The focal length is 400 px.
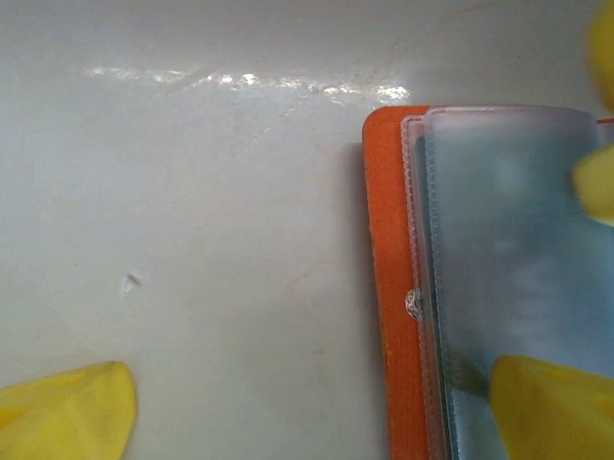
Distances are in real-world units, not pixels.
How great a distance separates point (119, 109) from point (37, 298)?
51 millimetres

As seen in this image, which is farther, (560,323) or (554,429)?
(560,323)

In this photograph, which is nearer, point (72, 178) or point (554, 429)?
point (554, 429)

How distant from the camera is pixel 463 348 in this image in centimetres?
9.8

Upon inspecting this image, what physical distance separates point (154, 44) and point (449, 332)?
10.7cm

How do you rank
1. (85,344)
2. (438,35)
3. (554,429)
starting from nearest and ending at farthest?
(554,429), (85,344), (438,35)

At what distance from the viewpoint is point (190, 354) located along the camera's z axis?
0.10m

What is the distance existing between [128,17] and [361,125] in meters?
0.07

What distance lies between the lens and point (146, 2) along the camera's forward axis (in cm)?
10.9

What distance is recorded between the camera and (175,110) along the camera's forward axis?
0.348ft

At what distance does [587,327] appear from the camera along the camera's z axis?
10.5 cm

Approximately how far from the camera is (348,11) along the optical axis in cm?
12.1

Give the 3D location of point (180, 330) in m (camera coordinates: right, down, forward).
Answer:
(-0.031, 0.024, 0.098)

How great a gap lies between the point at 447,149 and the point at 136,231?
85 mm

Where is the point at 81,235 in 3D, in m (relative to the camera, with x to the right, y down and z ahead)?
(-0.055, 0.001, 0.097)

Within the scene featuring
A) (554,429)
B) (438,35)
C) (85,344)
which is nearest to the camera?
(554,429)

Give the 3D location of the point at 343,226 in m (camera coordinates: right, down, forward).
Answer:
(0.010, -0.001, 0.110)

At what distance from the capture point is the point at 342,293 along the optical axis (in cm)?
10.7

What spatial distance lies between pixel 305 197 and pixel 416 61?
0.184 ft

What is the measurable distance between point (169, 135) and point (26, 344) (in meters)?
0.06

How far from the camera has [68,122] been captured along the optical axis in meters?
0.10

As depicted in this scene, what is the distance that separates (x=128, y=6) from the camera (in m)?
0.11
